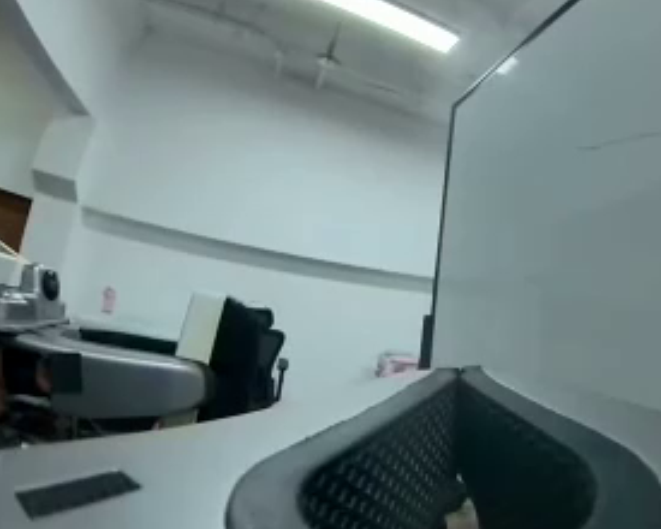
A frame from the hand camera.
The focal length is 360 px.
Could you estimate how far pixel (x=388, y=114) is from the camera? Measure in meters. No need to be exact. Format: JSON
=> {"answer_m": 3.3}
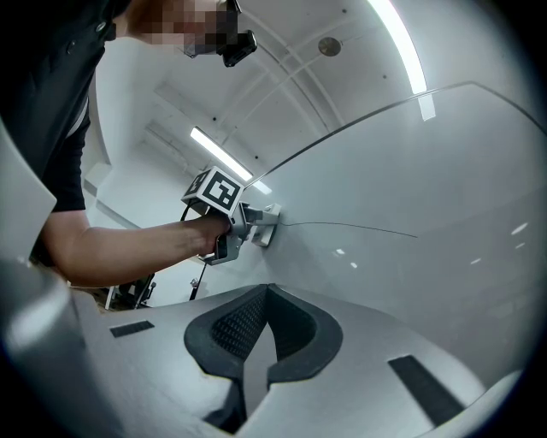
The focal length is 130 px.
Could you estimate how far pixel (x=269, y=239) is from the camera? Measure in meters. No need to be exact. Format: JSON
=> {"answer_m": 0.3}
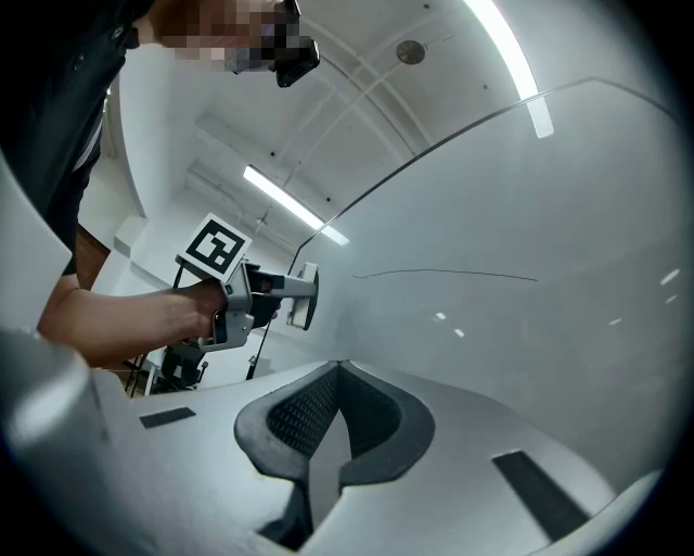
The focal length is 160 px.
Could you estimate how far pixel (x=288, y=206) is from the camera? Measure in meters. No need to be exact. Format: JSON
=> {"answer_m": 1.9}
